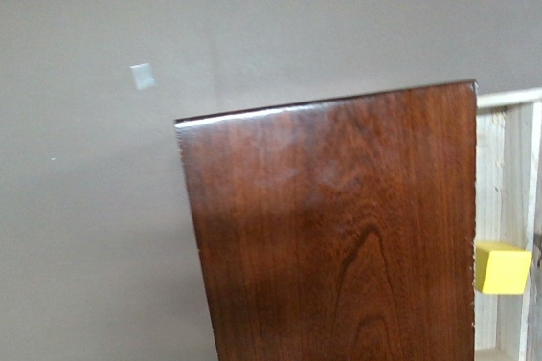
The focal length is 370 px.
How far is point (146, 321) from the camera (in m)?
0.565
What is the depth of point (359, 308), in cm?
35.3
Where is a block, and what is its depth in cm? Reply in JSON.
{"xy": [502, 263], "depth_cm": 39.7}
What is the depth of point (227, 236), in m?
0.328
